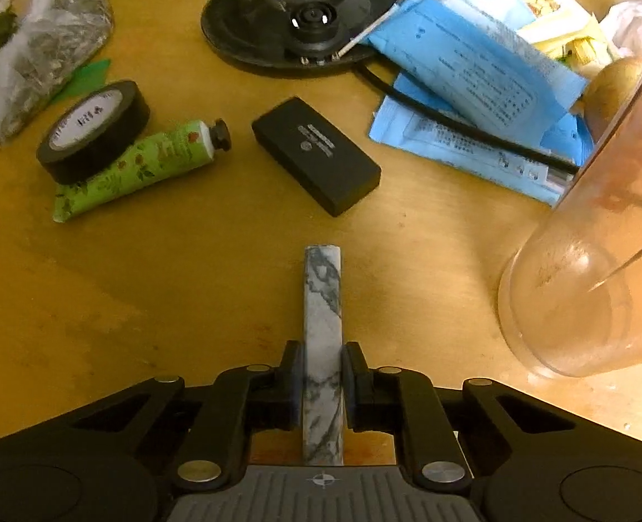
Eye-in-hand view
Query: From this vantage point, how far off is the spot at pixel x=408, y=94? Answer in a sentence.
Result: The depth of the spot at pixel x=408, y=94 is 0.221 meters.
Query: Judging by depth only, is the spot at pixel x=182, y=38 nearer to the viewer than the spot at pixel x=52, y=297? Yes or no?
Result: no
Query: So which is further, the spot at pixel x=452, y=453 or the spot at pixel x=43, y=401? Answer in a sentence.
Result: Between the spot at pixel x=452, y=453 and the spot at pixel x=43, y=401, the more distant from the lens is the spot at pixel x=43, y=401.
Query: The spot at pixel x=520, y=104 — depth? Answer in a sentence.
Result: The depth of the spot at pixel x=520, y=104 is 0.192 meters.
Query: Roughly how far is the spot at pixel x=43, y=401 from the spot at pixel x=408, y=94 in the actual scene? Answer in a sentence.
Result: The distance separating the spot at pixel x=43, y=401 and the spot at pixel x=408, y=94 is roughly 0.254 meters.
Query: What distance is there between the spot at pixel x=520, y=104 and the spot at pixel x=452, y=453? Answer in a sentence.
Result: The spot at pixel x=520, y=104 and the spot at pixel x=452, y=453 sit about 0.193 meters from each other.
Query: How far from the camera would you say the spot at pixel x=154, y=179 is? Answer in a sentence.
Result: The spot at pixel x=154, y=179 appears at a camera distance of 0.202 meters.
